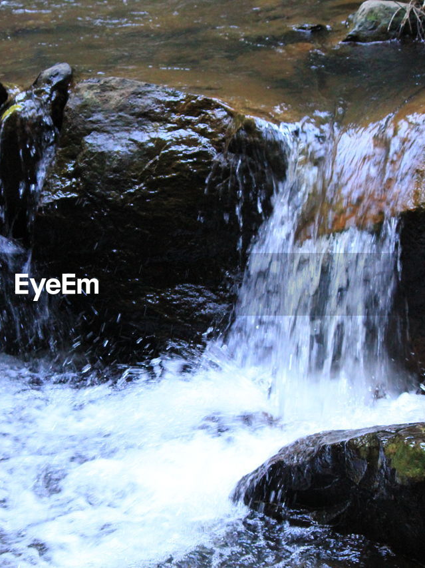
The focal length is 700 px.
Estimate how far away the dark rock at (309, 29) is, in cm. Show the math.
Endpoints: (292, 27), (331, 27)
True size ≈ 35.7 cm
Apparent size = 331 − 292 = 39 px
Distance from the camera = focal length × true size ÷ apparent size = 700 × 35.7 ÷ 39 = 640.8 cm
